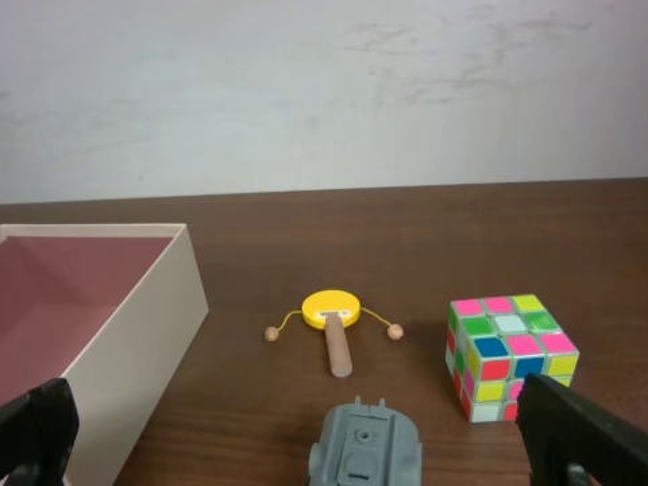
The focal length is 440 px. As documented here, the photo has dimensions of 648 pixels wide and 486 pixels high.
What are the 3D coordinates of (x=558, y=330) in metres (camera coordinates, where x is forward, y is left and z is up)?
(0.275, -0.140, -0.052)

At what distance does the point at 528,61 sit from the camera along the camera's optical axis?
529 mm

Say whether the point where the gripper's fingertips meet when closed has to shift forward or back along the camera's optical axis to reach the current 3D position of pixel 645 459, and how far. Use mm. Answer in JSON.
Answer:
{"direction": "back", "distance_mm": 28}

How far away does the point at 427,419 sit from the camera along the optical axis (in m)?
0.290

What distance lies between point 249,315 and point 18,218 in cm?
47.4

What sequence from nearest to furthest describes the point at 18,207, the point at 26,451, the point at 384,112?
the point at 26,451 → the point at 384,112 → the point at 18,207

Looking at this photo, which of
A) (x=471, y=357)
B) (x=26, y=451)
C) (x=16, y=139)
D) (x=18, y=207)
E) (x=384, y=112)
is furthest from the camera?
(x=18, y=207)

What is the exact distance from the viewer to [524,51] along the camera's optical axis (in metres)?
0.524

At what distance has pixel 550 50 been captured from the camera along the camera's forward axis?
0.522 metres

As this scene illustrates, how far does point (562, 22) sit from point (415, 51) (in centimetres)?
15.8

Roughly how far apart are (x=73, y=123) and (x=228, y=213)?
0.894 feet

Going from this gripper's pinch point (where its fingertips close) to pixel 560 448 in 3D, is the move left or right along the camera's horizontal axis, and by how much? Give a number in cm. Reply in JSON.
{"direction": "right", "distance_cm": 5.2}

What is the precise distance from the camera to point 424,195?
0.587 m

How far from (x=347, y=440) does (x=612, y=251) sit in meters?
0.366

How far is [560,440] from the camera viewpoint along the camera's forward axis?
8.4 centimetres

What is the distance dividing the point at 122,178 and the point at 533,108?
1.885 feet

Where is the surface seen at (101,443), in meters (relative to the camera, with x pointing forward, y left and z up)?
(0.243, 0.129, -0.117)

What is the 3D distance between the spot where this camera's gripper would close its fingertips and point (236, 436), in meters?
0.217

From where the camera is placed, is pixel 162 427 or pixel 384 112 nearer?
pixel 162 427

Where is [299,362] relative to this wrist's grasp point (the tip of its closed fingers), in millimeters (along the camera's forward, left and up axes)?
(245, 12, -58)

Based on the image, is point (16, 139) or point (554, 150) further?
point (16, 139)

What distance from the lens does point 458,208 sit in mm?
545

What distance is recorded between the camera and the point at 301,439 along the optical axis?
0.282m

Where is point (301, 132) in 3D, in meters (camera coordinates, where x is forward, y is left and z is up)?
(0.591, 0.031, 0.149)

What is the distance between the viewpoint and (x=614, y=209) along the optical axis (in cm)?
51.5

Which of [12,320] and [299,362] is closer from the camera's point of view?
[299,362]

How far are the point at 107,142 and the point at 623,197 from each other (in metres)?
0.677
